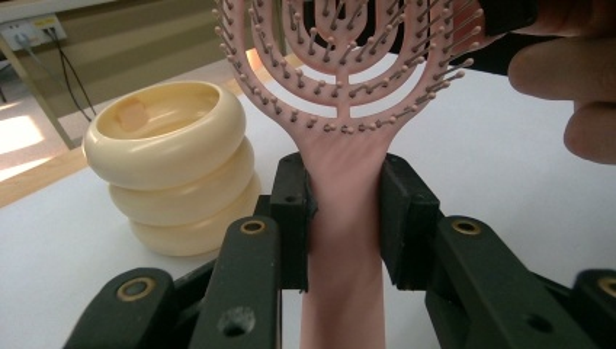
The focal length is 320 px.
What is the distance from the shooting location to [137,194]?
0.642 feet

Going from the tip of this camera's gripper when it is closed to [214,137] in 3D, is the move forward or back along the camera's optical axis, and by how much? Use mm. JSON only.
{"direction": "forward", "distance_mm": 79}

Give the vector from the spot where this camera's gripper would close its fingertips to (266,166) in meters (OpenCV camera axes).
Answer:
(-0.051, -0.010, 0.201)

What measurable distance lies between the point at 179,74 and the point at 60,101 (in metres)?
0.488

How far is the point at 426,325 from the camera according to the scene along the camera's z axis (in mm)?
182

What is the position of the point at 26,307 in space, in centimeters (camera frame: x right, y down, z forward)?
(-19.2, 9.0, 21.4)

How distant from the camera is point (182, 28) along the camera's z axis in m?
1.423

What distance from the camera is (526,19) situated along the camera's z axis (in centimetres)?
10.6

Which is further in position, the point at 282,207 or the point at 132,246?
the point at 132,246

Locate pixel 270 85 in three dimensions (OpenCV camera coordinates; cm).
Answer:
(-5.4, -13.1, 46.0)

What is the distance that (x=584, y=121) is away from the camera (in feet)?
0.335

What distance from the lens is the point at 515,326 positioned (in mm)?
47

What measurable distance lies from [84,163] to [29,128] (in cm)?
225.9

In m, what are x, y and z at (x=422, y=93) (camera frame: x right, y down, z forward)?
(0.030, -0.021, 0.082)

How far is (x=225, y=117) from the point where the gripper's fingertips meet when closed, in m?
0.114

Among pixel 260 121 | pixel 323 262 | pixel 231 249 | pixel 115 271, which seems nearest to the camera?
pixel 231 249

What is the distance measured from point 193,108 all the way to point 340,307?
0.207 meters

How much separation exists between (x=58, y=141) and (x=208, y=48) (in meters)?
1.114

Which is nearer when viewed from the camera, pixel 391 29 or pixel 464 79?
pixel 391 29

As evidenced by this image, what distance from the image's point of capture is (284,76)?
0.268ft

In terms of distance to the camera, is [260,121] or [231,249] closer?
[231,249]

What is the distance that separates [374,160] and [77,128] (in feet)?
5.286

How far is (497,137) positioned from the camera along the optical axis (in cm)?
31.3

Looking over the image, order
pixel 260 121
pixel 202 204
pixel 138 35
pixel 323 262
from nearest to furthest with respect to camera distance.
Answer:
pixel 323 262, pixel 202 204, pixel 260 121, pixel 138 35

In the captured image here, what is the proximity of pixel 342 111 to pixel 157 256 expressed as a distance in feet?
0.691

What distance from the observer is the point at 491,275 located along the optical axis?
0.058 m

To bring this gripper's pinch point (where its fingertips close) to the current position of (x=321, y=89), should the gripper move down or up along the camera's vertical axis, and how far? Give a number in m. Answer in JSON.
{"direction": "up", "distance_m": 0.024}
